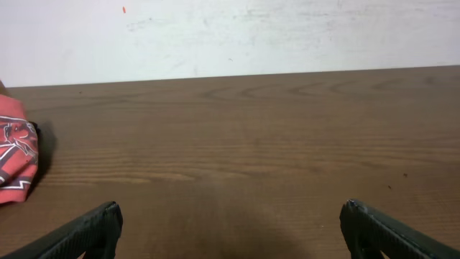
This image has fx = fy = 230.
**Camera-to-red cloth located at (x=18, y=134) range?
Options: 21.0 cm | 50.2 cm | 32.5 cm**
32.5 cm

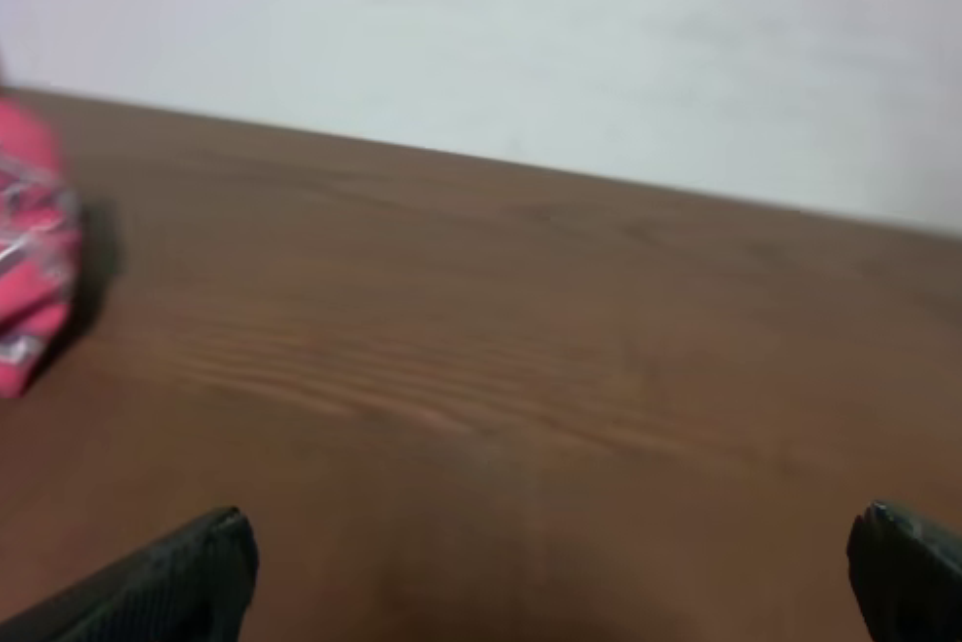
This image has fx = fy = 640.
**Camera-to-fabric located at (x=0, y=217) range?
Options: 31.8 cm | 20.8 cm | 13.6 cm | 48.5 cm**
31.8 cm

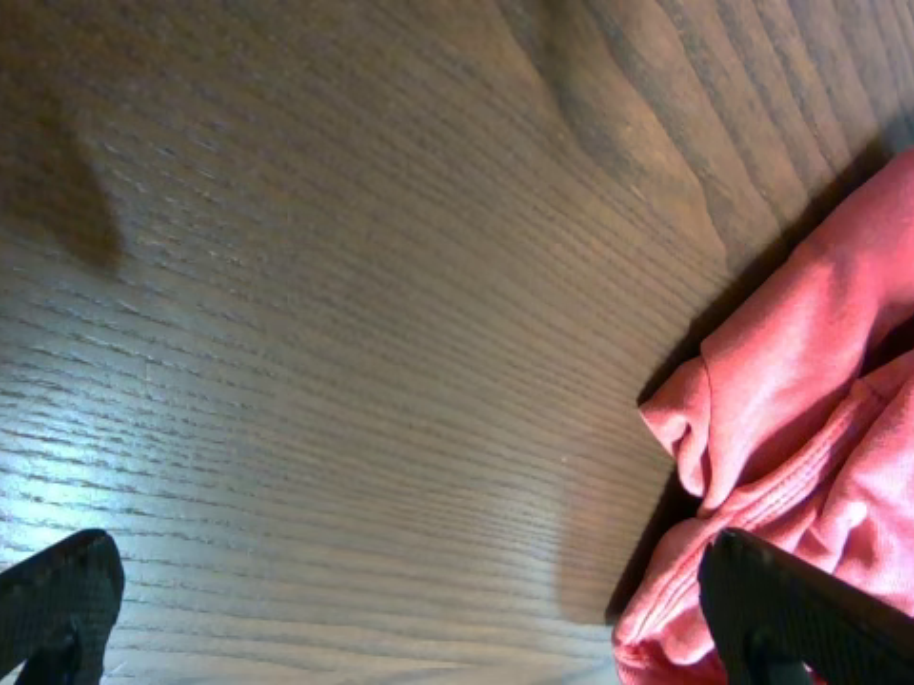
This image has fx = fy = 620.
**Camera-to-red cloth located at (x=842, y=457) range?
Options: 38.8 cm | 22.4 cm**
22.4 cm

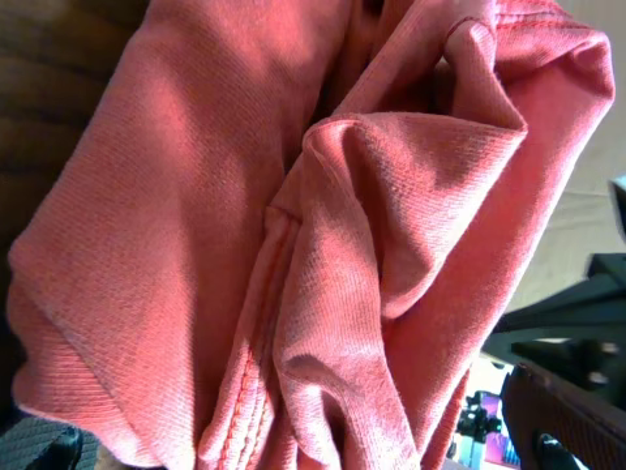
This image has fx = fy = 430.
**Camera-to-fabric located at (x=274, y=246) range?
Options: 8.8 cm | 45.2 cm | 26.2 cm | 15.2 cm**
8.8 cm

